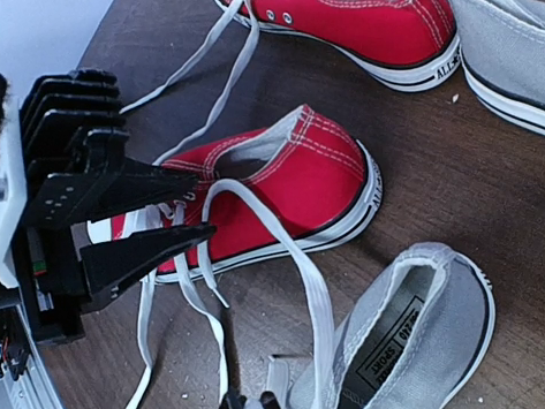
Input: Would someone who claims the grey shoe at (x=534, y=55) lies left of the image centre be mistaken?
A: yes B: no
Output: A
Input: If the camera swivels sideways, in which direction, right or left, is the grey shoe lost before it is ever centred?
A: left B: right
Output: A
